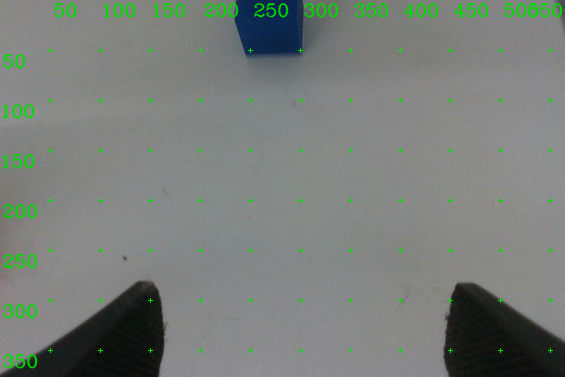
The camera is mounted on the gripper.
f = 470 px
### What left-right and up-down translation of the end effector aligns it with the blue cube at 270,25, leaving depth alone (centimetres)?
Move the gripper 1 centimeter to the left and 7 centimeters up.

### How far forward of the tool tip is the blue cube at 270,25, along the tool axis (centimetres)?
I'd say 29 centimeters.

